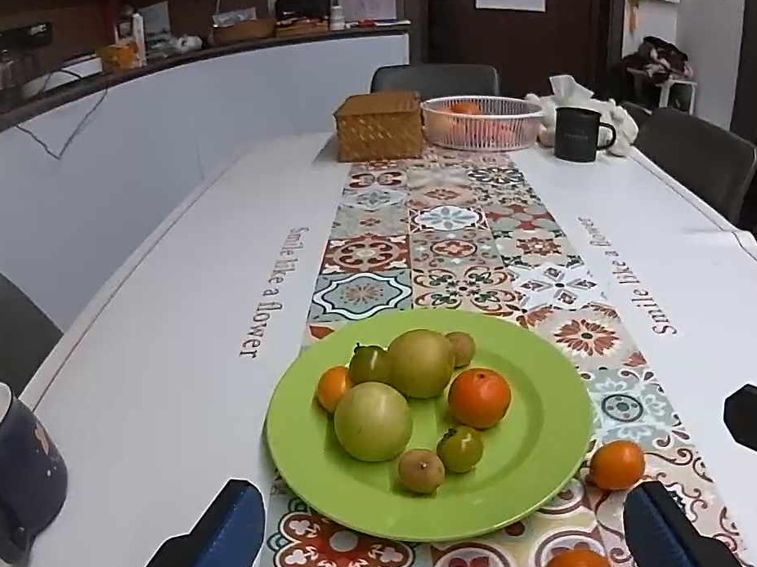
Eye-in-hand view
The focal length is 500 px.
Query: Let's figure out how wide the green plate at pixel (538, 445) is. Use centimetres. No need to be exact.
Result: around 21 centimetres
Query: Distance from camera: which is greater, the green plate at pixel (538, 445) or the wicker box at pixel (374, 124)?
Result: the wicker box
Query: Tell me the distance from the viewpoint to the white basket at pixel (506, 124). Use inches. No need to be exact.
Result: around 35 inches
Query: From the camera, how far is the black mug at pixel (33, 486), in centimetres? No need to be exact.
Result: around 24 centimetres
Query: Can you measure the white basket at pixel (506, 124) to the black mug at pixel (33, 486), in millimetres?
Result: around 918 millimetres
